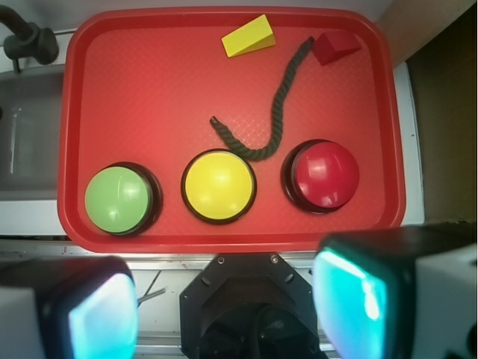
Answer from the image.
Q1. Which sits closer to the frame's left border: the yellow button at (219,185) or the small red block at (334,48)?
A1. The yellow button.

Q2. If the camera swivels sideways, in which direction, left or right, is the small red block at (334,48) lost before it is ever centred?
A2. Left.

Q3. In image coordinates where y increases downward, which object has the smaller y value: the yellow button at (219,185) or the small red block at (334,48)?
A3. The small red block.

